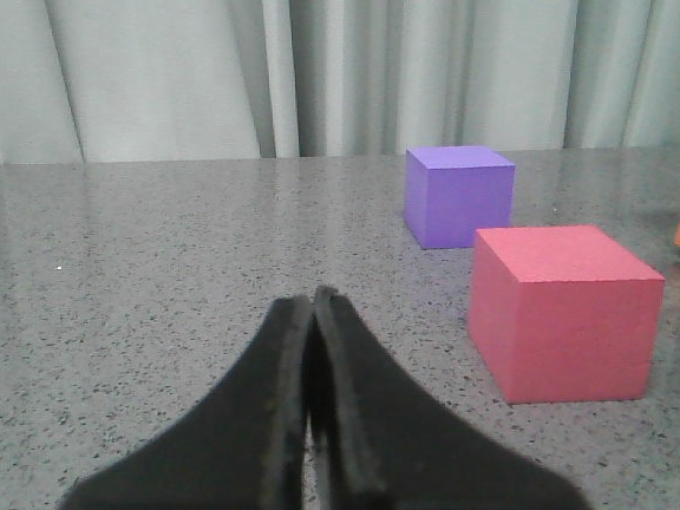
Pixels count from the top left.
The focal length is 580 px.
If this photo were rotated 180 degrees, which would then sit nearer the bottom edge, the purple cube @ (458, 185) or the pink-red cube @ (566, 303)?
the purple cube
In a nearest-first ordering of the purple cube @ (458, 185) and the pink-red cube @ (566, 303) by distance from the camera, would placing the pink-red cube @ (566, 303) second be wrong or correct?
wrong
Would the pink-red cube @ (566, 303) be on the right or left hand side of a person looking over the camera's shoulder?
right
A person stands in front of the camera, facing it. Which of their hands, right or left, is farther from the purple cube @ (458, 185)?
right
